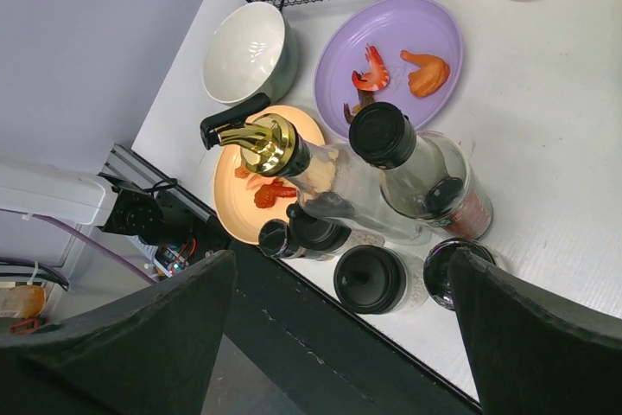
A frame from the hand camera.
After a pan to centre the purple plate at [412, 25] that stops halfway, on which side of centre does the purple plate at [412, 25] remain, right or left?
right
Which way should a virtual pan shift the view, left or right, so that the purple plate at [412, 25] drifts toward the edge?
left
